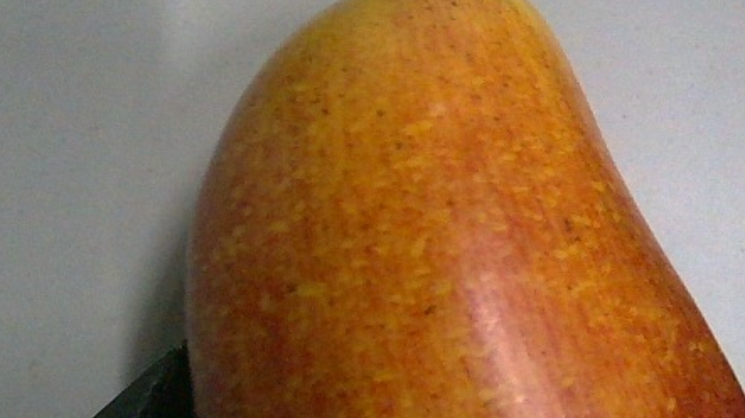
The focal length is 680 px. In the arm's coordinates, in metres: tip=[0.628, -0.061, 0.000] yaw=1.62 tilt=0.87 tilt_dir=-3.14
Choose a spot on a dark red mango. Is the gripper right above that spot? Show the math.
Dark red mango: pixel (466, 344)
Where the gripper would land: (475, 376)
Error right in the image ~ -0.005 m
Error up in the image ~ -0.001 m
Image right, in the arm's axes = (cos(yaw), sin(yaw)) = (cos(1.62), sin(1.62)) = (-0.049, 0.999)
Image up, in the arm's axes = (-sin(yaw), cos(yaw)) = (-0.999, -0.049)
Move = error right * image right + error up * image up = -0.005 * (-0.049, 0.999) + (-0.001) * (-0.999, -0.049) = (0.001, -0.005) m
Goal = tip + move = (0.628, -0.061) + (0.001, -0.005) = (0.629, -0.066) m
Length of the move = sqrt(0.001**2 + (-0.005)**2) = 0.005 m
Lined up (within 0.02 m)? 0.005 < 0.02, so yes
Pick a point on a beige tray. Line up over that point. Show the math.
Beige tray: pixel (29, 58)
Where the gripper would land: (475, 376)
Error right in the image ~ -0.077 m
Error up in the image ~ 0.060 m
Image right, in the arm's axes = (cos(yaw), sin(yaw)) = (cos(1.62), sin(1.62)) = (-0.049, 0.999)
Image up, in the arm's axes = (-sin(yaw), cos(yaw)) = (-0.999, -0.049)
Move = error right * image right + error up * image up = -0.077 * (-0.049, 0.999) + 0.060 * (-0.999, -0.049) = (-0.056, -0.080) m
Goal = tip + move = (0.628, -0.061) + (-0.056, -0.080) = (0.572, -0.141) m
Length of the move = sqrt((-0.056)**2 + (-0.080)**2) = 0.098 m
Already lined up (within 0.02 m)? 0.098 >= 0.02, so no
